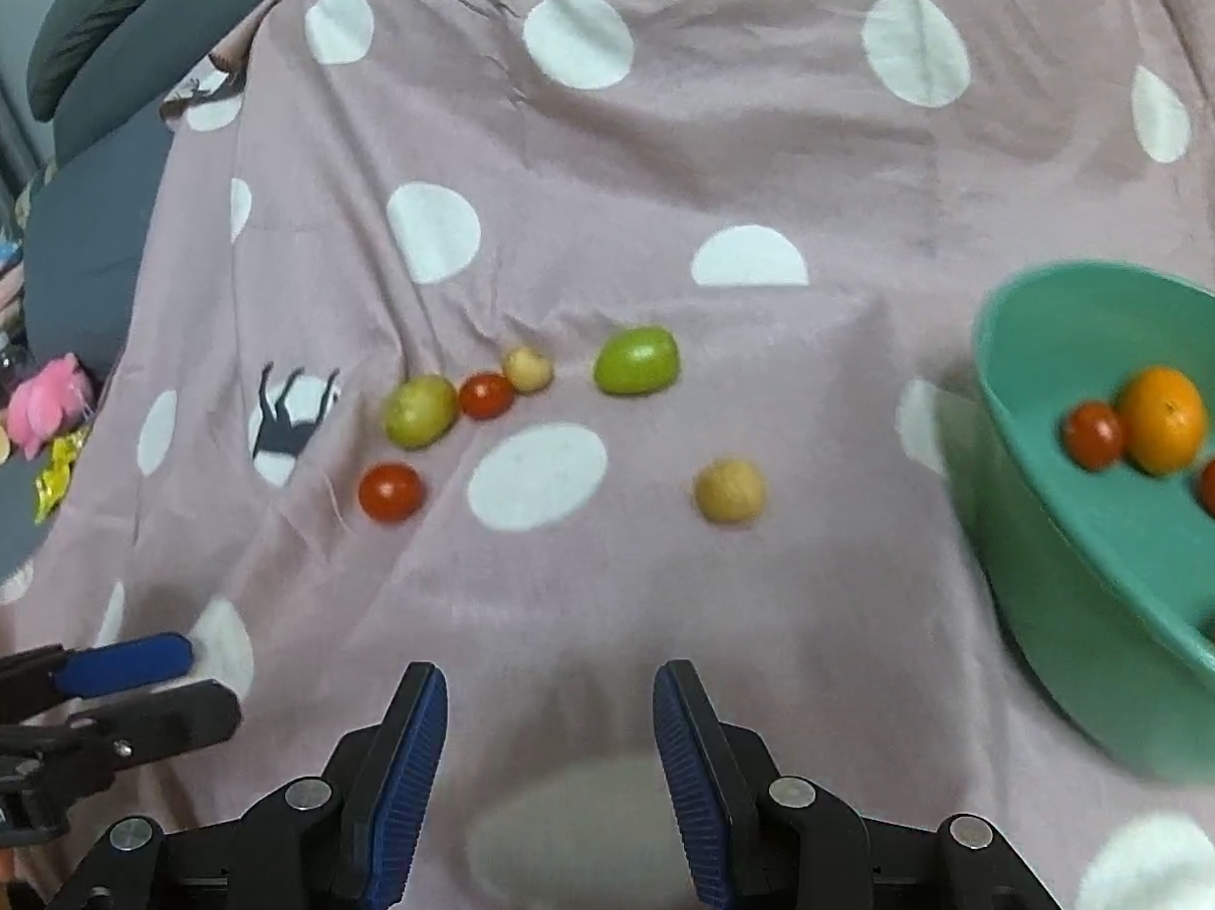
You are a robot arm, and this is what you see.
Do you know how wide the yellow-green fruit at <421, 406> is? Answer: 4.1 cm
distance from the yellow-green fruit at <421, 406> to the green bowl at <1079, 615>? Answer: 30.3 cm
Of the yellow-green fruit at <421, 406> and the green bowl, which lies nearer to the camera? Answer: the green bowl
